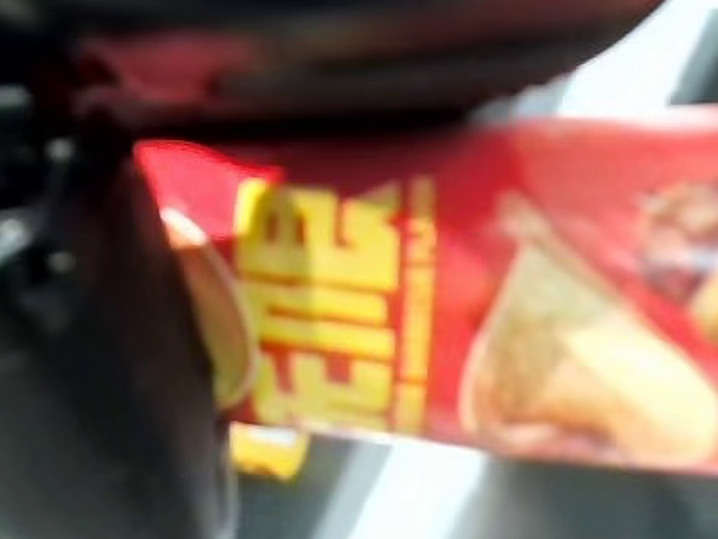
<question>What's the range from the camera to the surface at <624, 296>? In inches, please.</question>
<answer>Approximately 3.0 in</answer>
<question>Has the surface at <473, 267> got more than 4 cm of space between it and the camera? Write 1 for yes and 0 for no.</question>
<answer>1</answer>
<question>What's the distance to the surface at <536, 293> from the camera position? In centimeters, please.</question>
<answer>Approximately 7.5 cm</answer>
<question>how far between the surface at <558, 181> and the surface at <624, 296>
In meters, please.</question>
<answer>Approximately 0.018 m</answer>
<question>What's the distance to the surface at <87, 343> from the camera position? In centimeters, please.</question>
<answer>Approximately 5.0 cm</answer>
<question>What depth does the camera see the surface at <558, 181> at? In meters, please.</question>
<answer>Approximately 0.074 m</answer>
